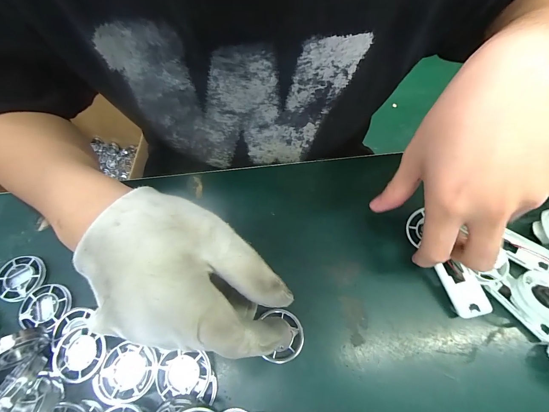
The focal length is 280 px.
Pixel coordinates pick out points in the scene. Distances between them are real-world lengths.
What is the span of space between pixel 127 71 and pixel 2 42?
9.9cm

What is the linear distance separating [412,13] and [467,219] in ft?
0.57

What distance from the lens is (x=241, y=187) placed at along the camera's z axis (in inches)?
11.64

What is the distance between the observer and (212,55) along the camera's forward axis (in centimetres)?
26.2

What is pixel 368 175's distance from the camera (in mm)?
291

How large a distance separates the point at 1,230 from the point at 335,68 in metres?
0.36

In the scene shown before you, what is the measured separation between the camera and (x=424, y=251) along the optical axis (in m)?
0.22

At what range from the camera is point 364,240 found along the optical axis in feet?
0.92

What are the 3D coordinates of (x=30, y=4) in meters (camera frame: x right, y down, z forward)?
(-0.179, -0.148, 0.194)

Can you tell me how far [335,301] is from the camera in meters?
0.27

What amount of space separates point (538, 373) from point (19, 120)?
0.49 m

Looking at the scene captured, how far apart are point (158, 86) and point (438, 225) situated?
0.898ft

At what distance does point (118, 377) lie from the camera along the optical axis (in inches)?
7.78

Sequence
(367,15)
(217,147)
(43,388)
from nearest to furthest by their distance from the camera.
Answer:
(43,388)
(367,15)
(217,147)

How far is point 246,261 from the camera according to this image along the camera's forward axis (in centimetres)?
16.4

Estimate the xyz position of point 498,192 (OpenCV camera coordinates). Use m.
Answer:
(0.133, -0.008, 0.179)

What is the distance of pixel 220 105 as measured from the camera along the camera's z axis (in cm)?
31.2

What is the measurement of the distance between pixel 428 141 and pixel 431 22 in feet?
0.42

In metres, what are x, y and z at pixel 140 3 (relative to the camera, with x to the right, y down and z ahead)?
(-0.103, -0.155, 0.209)

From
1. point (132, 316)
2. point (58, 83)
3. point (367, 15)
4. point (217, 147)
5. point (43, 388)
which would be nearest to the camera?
point (132, 316)

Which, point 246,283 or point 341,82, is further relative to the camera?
point 341,82

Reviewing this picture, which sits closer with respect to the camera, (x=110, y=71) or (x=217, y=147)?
(x=110, y=71)

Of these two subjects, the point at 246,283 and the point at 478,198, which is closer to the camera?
the point at 246,283
